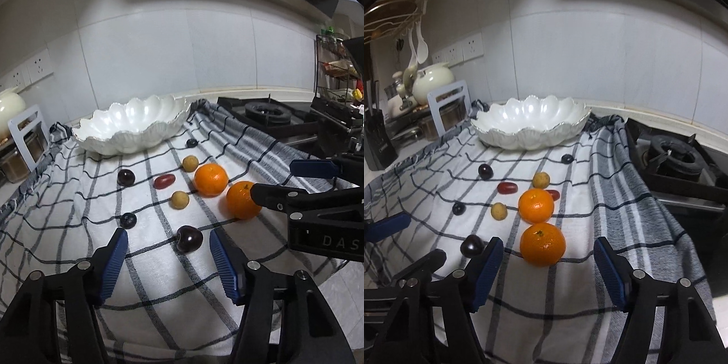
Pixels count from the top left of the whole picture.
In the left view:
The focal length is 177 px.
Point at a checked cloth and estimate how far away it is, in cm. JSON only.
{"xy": [159, 281], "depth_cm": 15.6}
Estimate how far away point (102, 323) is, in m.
0.119
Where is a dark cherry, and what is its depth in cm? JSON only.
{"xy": [189, 239], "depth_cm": 16.8}
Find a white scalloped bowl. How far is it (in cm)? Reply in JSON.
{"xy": [124, 141], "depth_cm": 29.2}
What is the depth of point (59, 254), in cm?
19.0
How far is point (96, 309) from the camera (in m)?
0.130
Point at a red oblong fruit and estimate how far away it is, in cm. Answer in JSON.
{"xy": [164, 181], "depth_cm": 25.7}
